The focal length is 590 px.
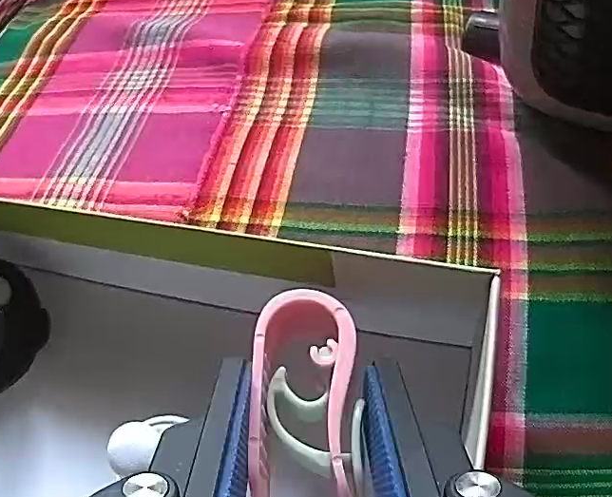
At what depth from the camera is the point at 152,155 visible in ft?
0.681

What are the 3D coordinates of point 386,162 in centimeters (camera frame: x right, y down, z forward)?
(2.7, -2.8, 19.2)

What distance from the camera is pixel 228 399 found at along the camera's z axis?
10.0cm

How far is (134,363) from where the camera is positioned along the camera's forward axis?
155 millimetres

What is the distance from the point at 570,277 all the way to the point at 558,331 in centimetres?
1.8

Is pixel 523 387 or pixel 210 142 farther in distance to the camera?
pixel 210 142

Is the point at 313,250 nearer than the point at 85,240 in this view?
Yes

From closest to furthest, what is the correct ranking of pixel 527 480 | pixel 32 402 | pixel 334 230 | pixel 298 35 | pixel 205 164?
pixel 527 480
pixel 32 402
pixel 334 230
pixel 205 164
pixel 298 35

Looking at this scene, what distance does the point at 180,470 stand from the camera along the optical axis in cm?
8.2

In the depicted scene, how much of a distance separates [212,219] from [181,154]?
0.116 feet

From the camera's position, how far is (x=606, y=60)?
0.517 feet

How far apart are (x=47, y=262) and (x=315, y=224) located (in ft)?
0.279

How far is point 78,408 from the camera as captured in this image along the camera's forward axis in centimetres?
14.9

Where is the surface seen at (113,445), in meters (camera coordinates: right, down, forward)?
(-0.039, 0.041, 0.111)

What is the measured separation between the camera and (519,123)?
0.640 feet

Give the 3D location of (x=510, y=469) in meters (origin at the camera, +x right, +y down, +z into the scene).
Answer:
(0.049, 0.054, 0.128)

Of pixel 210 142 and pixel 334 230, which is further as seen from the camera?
pixel 210 142

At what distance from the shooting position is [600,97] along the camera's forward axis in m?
0.168

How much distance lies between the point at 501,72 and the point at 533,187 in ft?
0.196

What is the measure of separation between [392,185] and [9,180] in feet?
0.484

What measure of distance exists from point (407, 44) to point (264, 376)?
164 millimetres

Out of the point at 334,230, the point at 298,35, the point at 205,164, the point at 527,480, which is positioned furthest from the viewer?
the point at 298,35

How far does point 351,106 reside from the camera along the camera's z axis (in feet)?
0.693
